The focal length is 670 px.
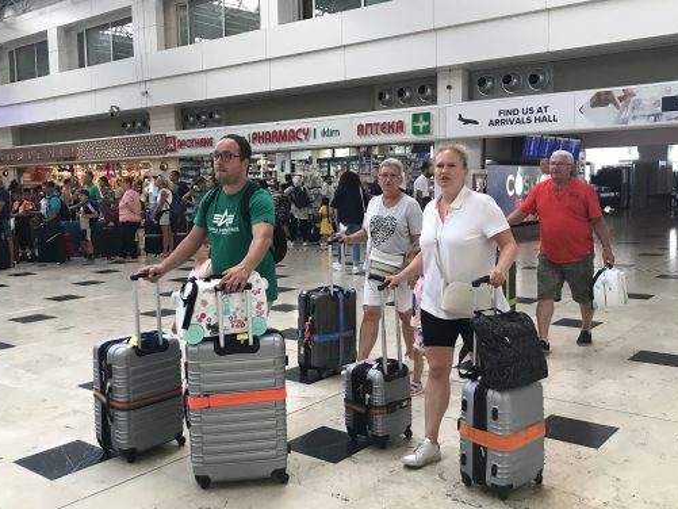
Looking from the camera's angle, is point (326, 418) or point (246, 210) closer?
point (246, 210)

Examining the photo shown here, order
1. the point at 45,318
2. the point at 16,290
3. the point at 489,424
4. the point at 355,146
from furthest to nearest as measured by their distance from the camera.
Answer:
the point at 355,146 > the point at 16,290 > the point at 45,318 > the point at 489,424

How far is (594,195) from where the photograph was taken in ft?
16.0

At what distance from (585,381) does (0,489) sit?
130 inches

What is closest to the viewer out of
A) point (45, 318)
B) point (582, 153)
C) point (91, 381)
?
point (91, 381)

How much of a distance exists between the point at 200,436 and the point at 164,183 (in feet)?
30.7

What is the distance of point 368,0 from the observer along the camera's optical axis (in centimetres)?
1465

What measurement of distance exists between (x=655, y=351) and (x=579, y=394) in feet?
4.26

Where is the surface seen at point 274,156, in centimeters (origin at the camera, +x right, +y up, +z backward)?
(-166, 251, -1699)

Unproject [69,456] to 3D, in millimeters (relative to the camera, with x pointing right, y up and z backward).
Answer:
(-1256, -943, -3068)

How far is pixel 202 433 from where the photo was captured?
2.66m

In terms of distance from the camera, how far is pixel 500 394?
8.38 feet

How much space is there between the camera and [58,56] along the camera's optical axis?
19.8m

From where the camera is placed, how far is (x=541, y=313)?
4.97 meters

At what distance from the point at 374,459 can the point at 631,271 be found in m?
7.15

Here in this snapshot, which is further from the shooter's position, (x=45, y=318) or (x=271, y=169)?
(x=271, y=169)

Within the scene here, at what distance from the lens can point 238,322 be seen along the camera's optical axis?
8.70ft

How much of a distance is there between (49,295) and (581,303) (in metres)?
5.91

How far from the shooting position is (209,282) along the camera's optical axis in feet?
8.68

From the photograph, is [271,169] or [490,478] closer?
[490,478]

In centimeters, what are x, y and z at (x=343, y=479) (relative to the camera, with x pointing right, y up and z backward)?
(2, -95, -280)

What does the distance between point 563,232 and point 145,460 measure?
3.30 metres

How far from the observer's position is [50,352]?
16.5ft
